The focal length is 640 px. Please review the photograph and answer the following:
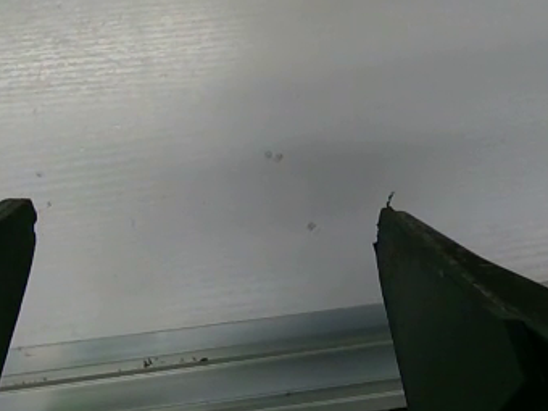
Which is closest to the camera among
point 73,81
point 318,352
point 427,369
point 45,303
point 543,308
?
point 543,308

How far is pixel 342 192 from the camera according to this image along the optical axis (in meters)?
0.323

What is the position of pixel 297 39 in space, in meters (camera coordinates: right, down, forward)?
(0.011, -0.081, 0.306)

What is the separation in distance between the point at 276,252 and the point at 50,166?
0.122 metres

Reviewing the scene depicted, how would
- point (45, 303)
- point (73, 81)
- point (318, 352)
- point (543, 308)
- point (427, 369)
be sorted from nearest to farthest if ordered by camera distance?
1. point (543, 308)
2. point (427, 369)
3. point (73, 81)
4. point (45, 303)
5. point (318, 352)

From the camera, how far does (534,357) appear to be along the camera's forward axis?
7.8 centimetres

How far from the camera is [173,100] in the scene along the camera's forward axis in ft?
1.008

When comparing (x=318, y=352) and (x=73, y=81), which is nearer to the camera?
(x=73, y=81)

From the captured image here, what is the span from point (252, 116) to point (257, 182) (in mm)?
33

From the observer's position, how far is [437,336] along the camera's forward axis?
11.1cm

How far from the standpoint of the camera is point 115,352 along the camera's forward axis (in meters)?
0.335

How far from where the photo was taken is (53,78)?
30.1 cm

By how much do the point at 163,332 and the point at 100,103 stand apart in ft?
0.403

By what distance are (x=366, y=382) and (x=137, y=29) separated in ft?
0.723

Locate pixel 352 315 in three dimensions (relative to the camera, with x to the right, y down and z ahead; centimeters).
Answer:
(4.0, 5.6, 34.1)

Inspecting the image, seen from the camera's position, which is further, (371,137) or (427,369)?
(371,137)

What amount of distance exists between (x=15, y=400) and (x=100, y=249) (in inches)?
3.86

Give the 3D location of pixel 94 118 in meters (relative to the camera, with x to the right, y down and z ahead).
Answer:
(-0.089, -0.043, 0.306)

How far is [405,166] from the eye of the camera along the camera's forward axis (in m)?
0.323

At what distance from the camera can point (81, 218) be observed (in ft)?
1.038

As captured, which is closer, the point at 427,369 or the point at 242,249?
the point at 427,369

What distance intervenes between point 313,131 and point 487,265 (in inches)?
8.37

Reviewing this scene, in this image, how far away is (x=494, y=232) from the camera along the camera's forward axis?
0.334 meters
